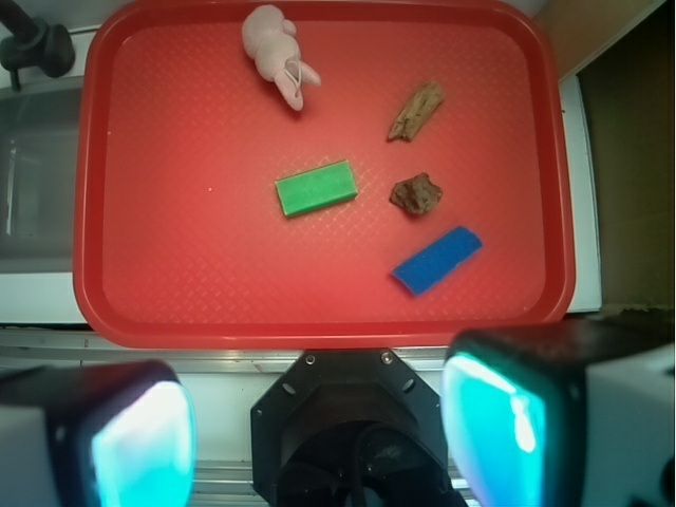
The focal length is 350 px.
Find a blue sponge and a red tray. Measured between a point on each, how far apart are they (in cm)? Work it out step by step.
Blue sponge: at (438, 261), depth ≈ 28.9 cm
Red tray: at (160, 286), depth ≈ 29.1 cm
Offset in the image plane ≈ 23.5 cm
Depth offset = 29.1 - 28.9 = 0.2 cm
Total distance = √(offset in the image plane² + depth offset²) = √(23.5² + 0.2²) = 23.5 cm
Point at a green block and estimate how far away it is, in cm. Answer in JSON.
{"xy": [315, 189], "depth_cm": 29.1}
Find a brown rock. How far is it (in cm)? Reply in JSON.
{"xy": [417, 194], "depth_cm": 27.5}
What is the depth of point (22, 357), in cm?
29.5
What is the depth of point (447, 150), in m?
0.302
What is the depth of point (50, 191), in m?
0.305
